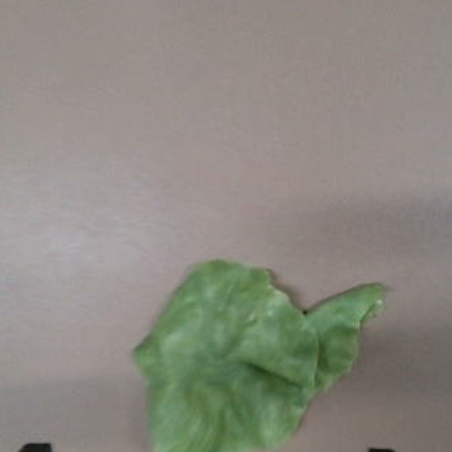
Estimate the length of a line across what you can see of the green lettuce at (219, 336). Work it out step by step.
Actual span ≈ 9.0 cm
Opposite edges: (169, 301), (309, 399)
Span in the image = √((309 − 169)² + (399 − 301)²) = 171 px
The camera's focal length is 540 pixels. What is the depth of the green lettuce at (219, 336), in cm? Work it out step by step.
Distance from the camera = focal length × actual span ÷ span in the image = 540 × 9.0 ÷ 171 = 28.4 cm
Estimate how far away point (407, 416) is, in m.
0.296
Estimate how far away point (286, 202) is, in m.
0.290
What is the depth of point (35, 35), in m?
0.288
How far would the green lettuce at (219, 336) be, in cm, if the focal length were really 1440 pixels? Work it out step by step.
Distance from the camera = focal length × actual span ÷ span in the image = 1440 × 9.0 ÷ 171 = 75.8 cm
